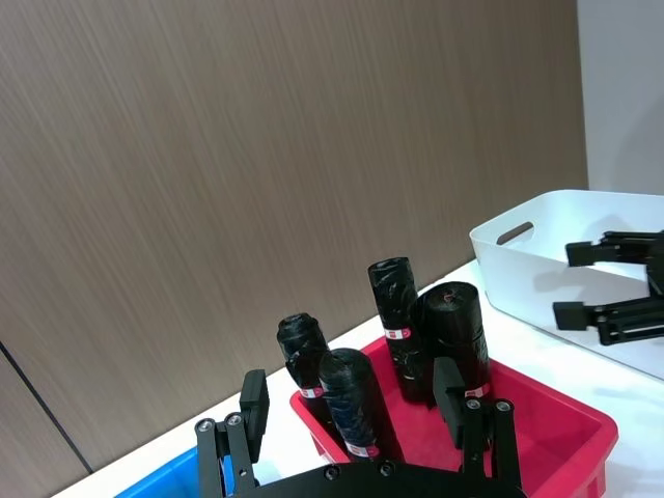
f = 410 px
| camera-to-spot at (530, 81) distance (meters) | 0.717 |
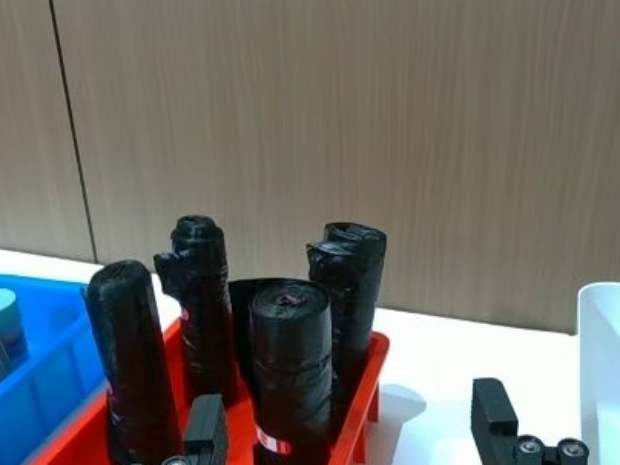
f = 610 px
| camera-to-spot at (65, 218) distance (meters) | 0.764 |
